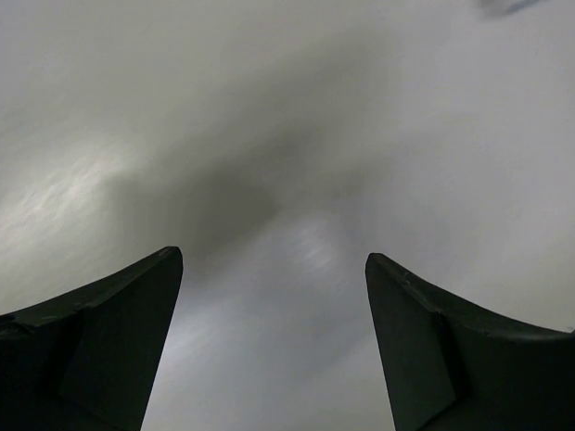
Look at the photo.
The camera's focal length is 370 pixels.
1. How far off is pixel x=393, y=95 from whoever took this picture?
Approximately 20.7 centimeters
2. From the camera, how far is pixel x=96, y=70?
Approximately 16.3 centimeters
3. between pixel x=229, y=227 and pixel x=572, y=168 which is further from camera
Pixel x=572, y=168
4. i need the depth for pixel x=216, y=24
Approximately 17.4 centimeters
